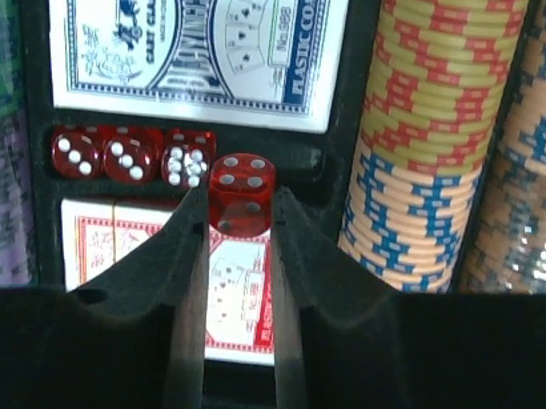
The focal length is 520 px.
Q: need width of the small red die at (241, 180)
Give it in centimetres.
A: 1.6
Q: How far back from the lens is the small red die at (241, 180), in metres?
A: 0.139
